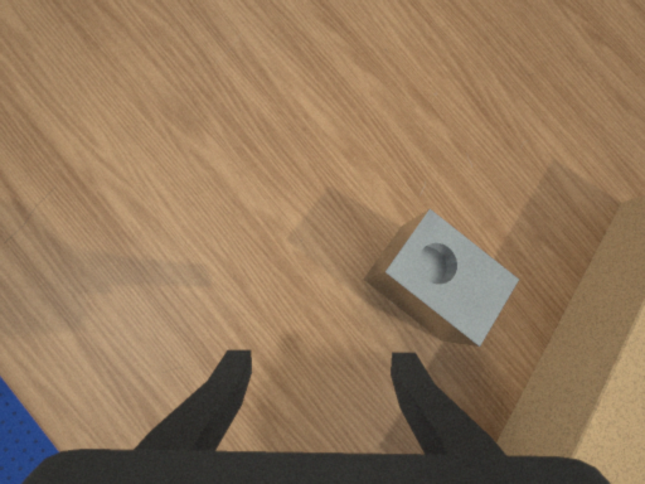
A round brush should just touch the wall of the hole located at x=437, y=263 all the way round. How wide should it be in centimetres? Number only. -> 2
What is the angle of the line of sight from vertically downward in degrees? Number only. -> 15
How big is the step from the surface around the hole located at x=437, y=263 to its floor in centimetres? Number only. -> 1
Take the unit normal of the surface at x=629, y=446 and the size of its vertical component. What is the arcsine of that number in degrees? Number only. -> 90
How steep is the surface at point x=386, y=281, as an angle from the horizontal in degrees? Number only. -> 89
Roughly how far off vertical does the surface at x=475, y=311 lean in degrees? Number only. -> 90
